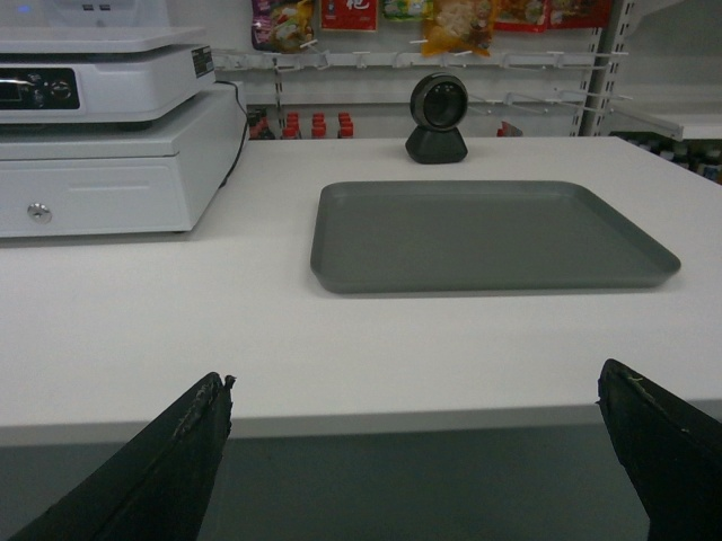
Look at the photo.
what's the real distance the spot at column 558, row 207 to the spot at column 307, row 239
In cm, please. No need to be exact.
around 33 cm
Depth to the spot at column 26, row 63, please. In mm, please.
around 409 mm
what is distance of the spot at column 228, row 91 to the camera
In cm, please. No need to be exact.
around 71 cm
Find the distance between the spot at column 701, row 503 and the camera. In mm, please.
around 74 mm
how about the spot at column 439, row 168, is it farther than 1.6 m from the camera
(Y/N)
N
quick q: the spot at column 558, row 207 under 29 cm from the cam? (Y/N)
N
